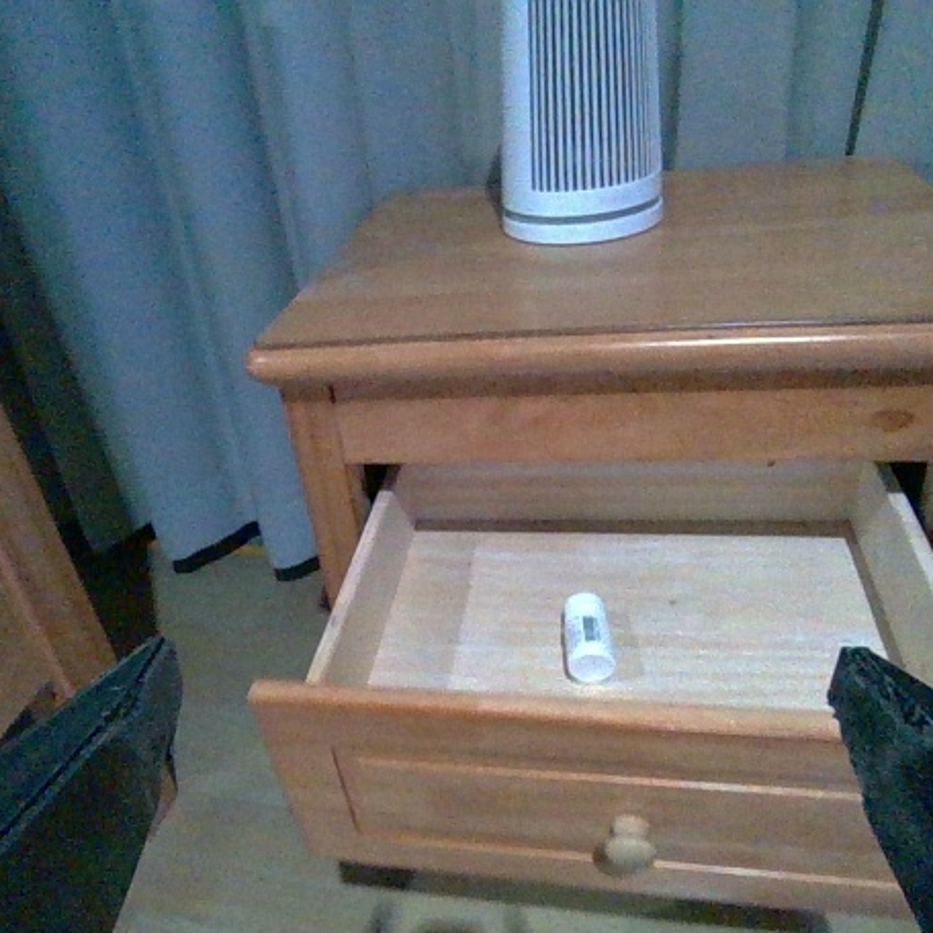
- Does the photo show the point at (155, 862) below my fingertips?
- Yes.
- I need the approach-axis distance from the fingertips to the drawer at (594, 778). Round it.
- About 0.19 metres.
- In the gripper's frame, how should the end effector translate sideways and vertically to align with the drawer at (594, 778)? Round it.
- Go 0.07 metres right and 0.24 metres down.
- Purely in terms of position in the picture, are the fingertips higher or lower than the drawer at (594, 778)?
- The fingertips are higher in the picture.
